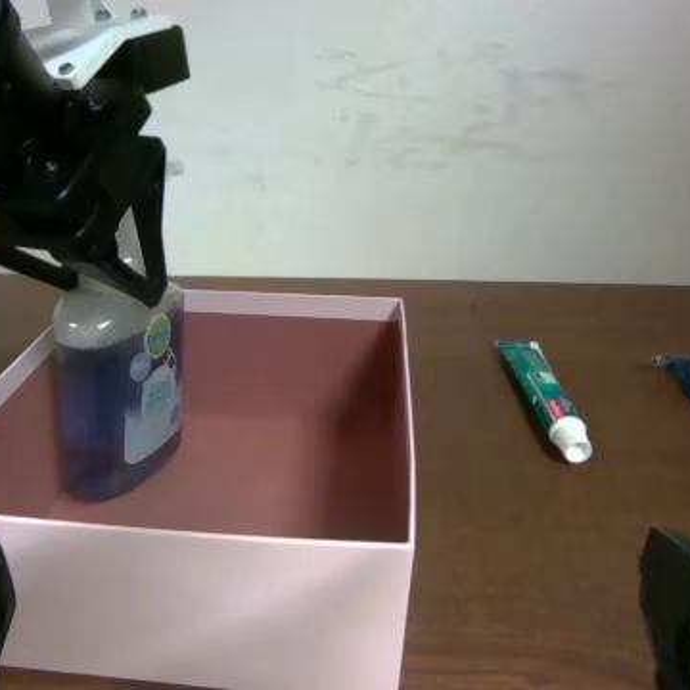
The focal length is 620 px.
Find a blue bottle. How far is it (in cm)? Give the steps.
Location: (119, 405)
Edges: (60, 388), (181, 388)
Apparent size = 181 - 60 = 121 px
Physical size ≈ 6.7 cm
Depth = focal length · physical size / apparent size = 620 · 6.7 / 121 = 34.3 cm
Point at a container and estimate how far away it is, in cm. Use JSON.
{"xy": [163, 577], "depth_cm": 22.0}
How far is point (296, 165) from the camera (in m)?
0.579
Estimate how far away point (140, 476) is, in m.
0.355
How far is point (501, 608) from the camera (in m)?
0.289
